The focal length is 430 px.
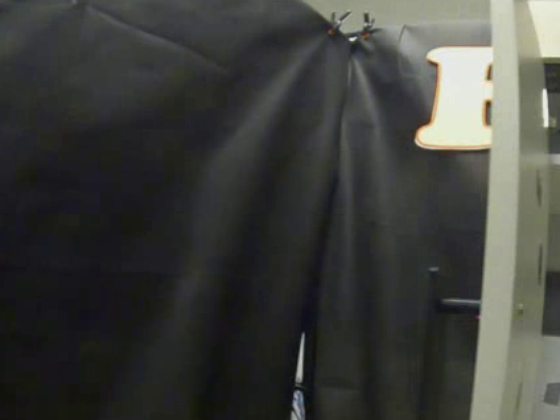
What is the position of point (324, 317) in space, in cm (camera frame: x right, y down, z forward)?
(8.3, 23.6, 79.4)

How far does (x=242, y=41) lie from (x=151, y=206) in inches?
15.92

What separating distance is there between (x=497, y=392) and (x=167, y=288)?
0.468m

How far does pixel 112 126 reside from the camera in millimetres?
525

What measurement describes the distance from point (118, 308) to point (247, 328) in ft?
0.795

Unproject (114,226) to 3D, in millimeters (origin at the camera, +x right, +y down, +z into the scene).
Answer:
(-210, 11, 509)

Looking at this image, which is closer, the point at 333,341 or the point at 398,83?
the point at 333,341

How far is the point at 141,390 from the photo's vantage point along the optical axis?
1.545 feet

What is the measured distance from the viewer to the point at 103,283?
48.1cm

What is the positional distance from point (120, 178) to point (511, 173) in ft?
1.549

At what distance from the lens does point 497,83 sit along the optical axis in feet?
0.628

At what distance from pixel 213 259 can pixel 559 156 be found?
1.578 ft

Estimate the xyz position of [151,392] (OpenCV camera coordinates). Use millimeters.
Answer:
(-180, 243, 480)

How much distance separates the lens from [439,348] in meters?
0.698

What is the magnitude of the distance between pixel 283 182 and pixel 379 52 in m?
0.537

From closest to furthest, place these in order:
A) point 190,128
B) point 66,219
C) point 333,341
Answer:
point 66,219
point 190,128
point 333,341

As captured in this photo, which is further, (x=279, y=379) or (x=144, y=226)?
(x=279, y=379)

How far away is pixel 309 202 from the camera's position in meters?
0.836

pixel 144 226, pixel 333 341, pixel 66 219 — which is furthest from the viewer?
pixel 333 341

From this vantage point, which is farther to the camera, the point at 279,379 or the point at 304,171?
the point at 304,171

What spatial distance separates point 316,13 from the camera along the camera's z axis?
3.201ft

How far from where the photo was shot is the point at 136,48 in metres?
0.558

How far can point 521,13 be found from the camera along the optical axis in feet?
0.763
